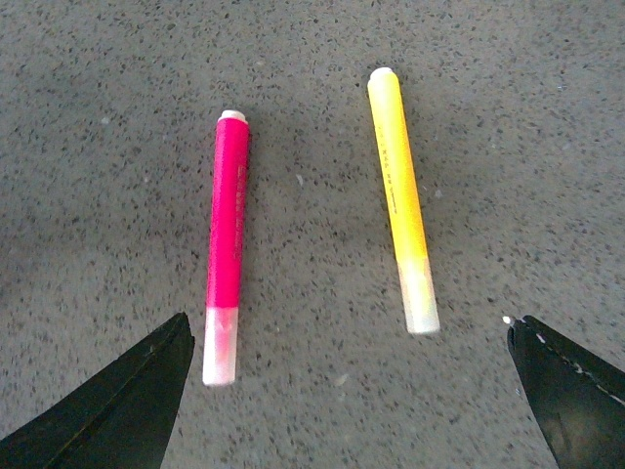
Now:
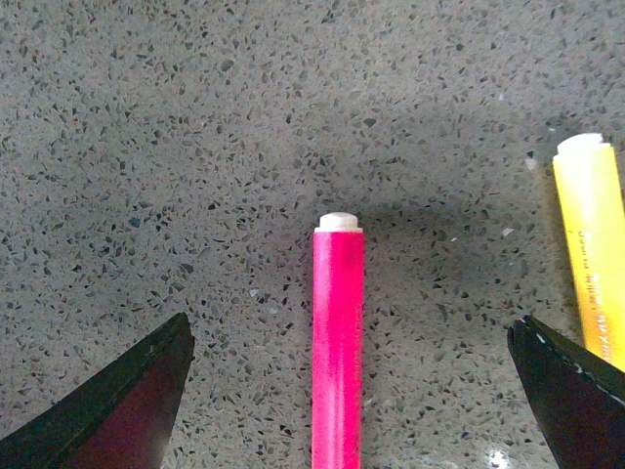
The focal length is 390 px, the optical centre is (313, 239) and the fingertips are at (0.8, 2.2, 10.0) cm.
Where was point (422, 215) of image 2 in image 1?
[288, 119]
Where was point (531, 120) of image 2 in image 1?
[358, 65]
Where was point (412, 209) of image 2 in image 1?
[282, 116]
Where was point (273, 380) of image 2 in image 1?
[188, 222]
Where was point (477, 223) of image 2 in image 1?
[322, 125]
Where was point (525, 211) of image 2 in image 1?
[353, 119]
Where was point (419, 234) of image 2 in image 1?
[286, 131]
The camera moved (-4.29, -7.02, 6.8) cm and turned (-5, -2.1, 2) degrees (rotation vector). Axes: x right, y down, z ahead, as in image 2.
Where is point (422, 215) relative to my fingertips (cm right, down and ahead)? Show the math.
Match in image 1: (288, 119)
Lens distortion: small
With the camera's turn undone = (288, 119) rotated by (5, 2.1, -2) degrees = (297, 82)
Disparity in y = 82 − 215 = -133 px
Pixels from centre = 82 − 239 = -157 px
Depth = (focal length × move down − pixels from centre × move ahead) / disparity = (390 × (-7.02) − (-157) × 6.8) / (-133) = (-2737.8 − (-1067.6)) / (-133) = -1670.2 / (-133) = 12.6 cm
Right of the camera = (x − centre x) × depth / focal length = (422 − 313) × 12.6 / 390 = 3.5 cm
Down from the camera = (y − centre y) × depth / focal length = (215 − 239) × 12.6 / 390 = -0.8 cm
From the fingertips = (right, down, depth) − fingertips = (3.5, -0.8, 12.6) − (0.8, 2.2, 10.0) = (2.7, -3.0, 2.6) cm
Would the fingertips close on that exact spot? no
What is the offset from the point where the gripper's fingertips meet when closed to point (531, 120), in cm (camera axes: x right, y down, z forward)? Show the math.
Match in image 1: (358, 65)
Lens distortion: small
With the camera's turn undone = (358, 65) rotated by (5, 2.1, -2) degrees = (368, 20)
Disparity in x = 368 − 531 = -163 px
Pixels from centre = 368 − 313 = 55 px
Depth = (focal length × move right − pixels from centre × move ahead) / disparity = (390 × (-4.29) − 55 × 6.8) / (-163) = (-1673.1 − 374) / (-163) = -2047.1 / (-163) = 12.6 cm
Right of the camera = (x − centre x) × depth / focal length = (531 − 313) × 12.6 / 390 = 7.0 cm
Down from the camera = (y − centre y) × depth / focal length = (120 − 239) × 12.6 / 390 = -3.8 cm
From the fingertips = (right, down, depth) − fingertips = (7.0, -3.8, 12.6) − (0.8, 2.2, 10.0) = (6.2, -6.0, 2.6) cm
Would the fingertips close on that exact spot? no
